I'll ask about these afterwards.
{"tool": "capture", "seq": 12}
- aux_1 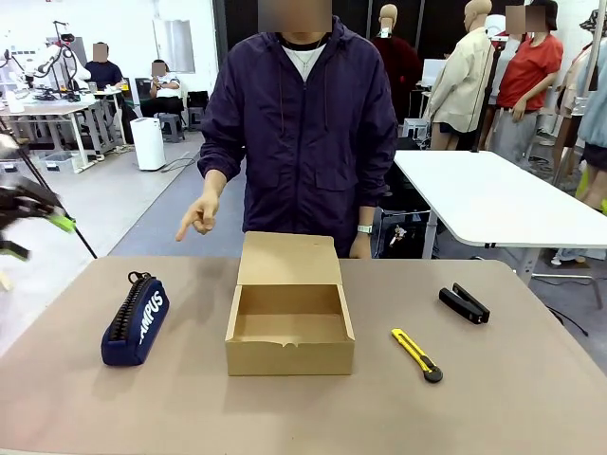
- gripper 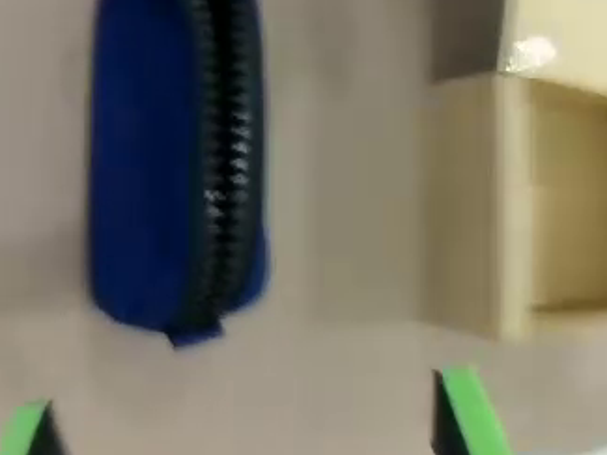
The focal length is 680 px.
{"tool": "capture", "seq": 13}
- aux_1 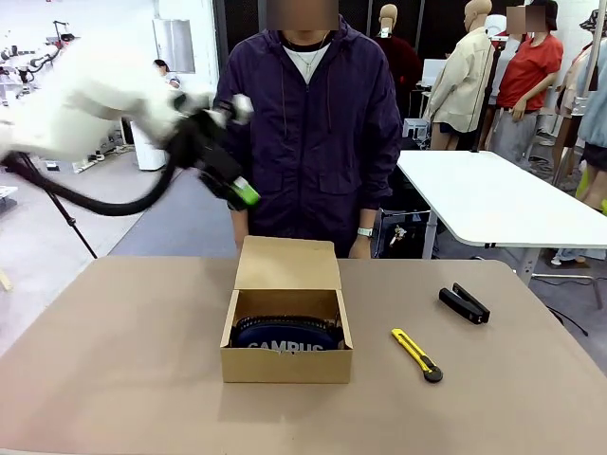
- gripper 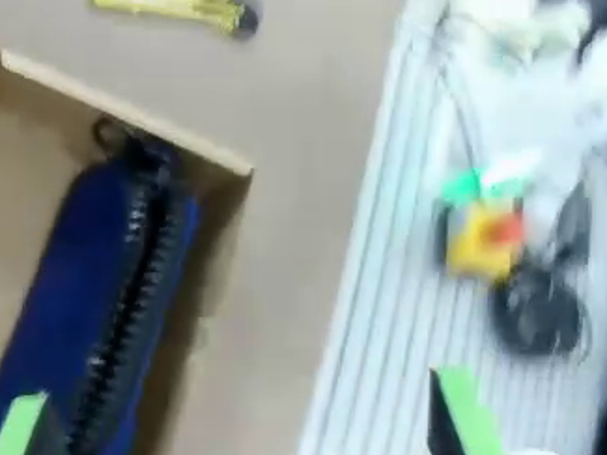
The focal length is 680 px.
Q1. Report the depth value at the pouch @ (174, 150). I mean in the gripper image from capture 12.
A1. 32.4 cm

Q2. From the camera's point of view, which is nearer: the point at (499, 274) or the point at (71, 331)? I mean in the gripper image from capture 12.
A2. The point at (71, 331)

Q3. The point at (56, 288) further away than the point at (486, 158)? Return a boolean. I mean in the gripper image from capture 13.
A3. False

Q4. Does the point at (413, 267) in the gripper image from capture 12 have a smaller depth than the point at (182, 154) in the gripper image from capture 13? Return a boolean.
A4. False

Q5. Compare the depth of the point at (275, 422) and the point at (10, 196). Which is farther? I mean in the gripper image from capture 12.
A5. The point at (275, 422)

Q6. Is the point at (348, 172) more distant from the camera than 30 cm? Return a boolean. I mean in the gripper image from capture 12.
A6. True

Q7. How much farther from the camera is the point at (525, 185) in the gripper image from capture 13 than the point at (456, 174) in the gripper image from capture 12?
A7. 38.5 cm

